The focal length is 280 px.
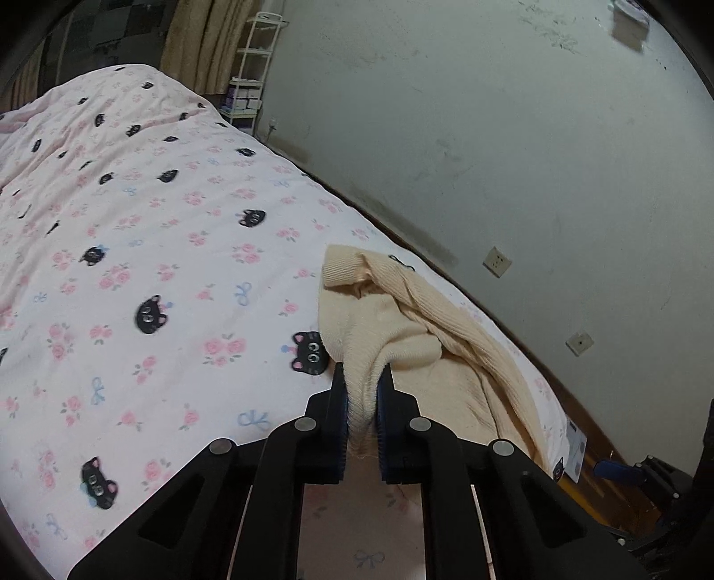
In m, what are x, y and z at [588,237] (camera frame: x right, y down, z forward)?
(0.723, -0.205, 0.616)

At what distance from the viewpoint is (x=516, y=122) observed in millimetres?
620

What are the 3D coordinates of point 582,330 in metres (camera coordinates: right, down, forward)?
(0.795, 0.098, 0.732)

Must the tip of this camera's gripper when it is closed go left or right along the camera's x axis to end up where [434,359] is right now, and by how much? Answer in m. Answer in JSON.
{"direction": "right", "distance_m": 0.049}

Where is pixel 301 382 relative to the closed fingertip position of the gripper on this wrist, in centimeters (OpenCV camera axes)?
(-3.6, 1.6, 3.8)

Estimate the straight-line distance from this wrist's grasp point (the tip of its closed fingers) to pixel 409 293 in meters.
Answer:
0.07

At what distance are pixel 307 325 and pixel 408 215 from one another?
968 millimetres

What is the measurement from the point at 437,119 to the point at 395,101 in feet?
0.68

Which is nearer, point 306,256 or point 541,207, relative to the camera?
point 306,256

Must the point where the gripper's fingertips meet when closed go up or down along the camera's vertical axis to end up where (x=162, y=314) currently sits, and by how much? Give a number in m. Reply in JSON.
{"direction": "up", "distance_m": 0.026}

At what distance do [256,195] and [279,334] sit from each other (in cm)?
19.5

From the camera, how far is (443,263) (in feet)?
3.43

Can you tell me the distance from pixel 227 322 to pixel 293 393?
0.07m

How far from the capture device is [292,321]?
19.8cm

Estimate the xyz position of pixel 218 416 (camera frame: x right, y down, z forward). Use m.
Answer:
(-0.083, 0.068, 0.139)

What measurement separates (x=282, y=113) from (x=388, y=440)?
169.1 cm

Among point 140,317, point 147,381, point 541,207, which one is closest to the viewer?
point 147,381

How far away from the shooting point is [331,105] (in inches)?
41.45

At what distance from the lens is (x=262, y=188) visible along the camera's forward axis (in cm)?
30.6

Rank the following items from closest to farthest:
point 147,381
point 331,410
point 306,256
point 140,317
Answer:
point 331,410, point 147,381, point 140,317, point 306,256

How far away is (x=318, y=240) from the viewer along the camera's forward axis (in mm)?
265

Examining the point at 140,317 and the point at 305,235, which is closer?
the point at 140,317

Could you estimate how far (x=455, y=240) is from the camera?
0.97m

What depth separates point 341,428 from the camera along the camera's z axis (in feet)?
0.25

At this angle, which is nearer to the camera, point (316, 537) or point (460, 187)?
point (316, 537)

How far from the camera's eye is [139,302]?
16.7 cm
